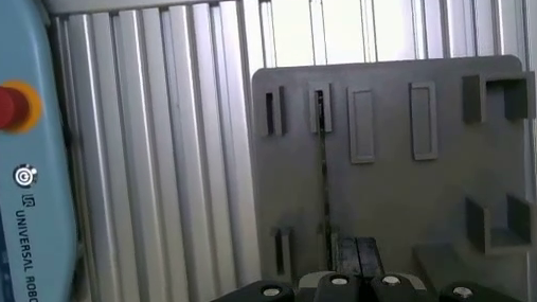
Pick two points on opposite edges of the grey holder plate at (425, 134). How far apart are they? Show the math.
Actual span ≈ 20.8 cm
Edge pixels: (255, 176), (523, 160)
Span in the image = √((523 - 255)² + (176 - 160)²) = 268 px
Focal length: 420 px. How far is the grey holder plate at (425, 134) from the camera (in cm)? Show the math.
Depth = focal length × actual span / span in the image = 420 × 20.8 / 268 = 32.6 cm
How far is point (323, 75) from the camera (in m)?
0.319
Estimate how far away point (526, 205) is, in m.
0.291
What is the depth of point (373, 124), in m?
0.317
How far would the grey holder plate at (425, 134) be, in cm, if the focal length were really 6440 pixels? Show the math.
Depth = focal length × actual span / span in the image = 6440 × 20.8 / 268 = 499.8 cm
